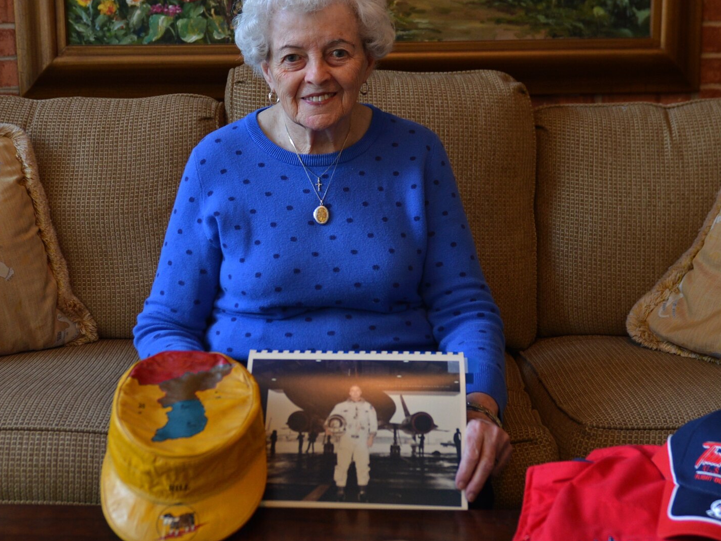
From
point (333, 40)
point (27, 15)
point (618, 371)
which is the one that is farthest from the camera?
point (27, 15)

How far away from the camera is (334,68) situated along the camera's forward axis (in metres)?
1.35

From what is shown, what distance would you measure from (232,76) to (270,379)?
3.29 feet

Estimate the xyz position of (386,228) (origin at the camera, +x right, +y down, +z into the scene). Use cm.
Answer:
(5, -8, 140)

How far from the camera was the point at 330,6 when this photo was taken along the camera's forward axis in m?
1.33

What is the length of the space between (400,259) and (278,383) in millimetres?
376

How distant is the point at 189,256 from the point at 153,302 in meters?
0.10

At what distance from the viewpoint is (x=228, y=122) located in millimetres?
1881

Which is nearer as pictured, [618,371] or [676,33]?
[618,371]

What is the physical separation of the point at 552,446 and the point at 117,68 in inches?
62.1

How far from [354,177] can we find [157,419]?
0.62 meters

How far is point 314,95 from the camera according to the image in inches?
53.2

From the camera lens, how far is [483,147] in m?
1.80

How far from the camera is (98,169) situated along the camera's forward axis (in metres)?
1.79

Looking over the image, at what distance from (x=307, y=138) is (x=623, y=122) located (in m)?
0.87

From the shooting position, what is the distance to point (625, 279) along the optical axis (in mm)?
1821

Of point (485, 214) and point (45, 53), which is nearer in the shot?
point (485, 214)

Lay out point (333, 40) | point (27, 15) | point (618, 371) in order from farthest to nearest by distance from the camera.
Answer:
point (27, 15) → point (618, 371) → point (333, 40)

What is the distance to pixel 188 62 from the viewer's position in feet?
7.18

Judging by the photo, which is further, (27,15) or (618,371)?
(27,15)

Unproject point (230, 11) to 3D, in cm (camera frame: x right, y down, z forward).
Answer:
(-37, -73, 219)

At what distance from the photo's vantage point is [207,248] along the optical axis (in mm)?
1407

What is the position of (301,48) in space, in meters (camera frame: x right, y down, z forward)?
(-0.10, -0.38, 1.33)
